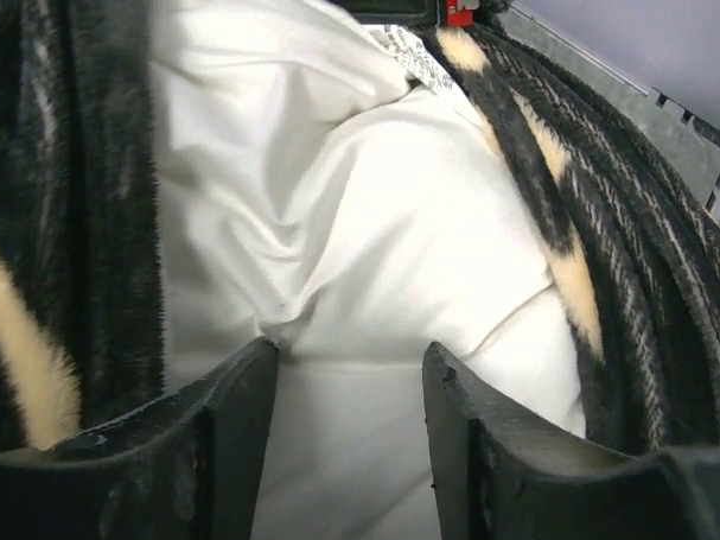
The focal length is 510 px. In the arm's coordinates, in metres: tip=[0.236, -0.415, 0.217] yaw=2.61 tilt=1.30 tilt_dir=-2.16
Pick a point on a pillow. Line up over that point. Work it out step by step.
Pillow: at (365, 237)
Going straight down, the gripper lands at: (347, 348)
Offset right in the image ≈ 0.001 m
Offset up in the image ≈ 0.027 m
Image right, in the arm's axes = (cos(yaw), sin(yaw)) = (cos(2.61), sin(2.61)) = (-0.862, 0.507)
Image up, in the arm's axes = (-sin(yaw), cos(yaw)) = (-0.507, -0.862)
Move = offset right × image right + offset up × image up = 0.001 × (-0.862, 0.507) + 0.027 × (-0.507, -0.862) = (-0.015, -0.023) m
New position = tip + move = (0.236, -0.415) + (-0.015, -0.023) = (0.221, -0.438) m
Length of the move = √((-0.015)² + (-0.023)²) = 0.027 m
Lined up before moving (within 0.02 m)? 0.027 ≥ 0.02, so no
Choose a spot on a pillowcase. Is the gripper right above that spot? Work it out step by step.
Pillowcase: at (437, 237)
Going straight down, the gripper lands at: (347, 348)
Offset right in the image ≈ 0.023 m
Offset up in the image ≈ 0.028 m
Image right, in the arm's axes = (cos(yaw), sin(yaw)) = (cos(2.61), sin(2.61)) = (-0.862, 0.507)
Image up, in the arm's axes = (-sin(yaw), cos(yaw)) = (-0.507, -0.862)
Move = offset right × image right + offset up × image up = 0.023 × (-0.862, 0.507) + 0.028 × (-0.507, -0.862) = (-0.034, -0.012) m
New position = tip + move = (0.236, -0.415) + (-0.034, -0.012) = (0.202, -0.427) m
Length of the move = √((-0.034)² + (-0.012)²) = 0.036 m
Lined up (within 0.02 m)? 0.036 ≥ 0.02, so no
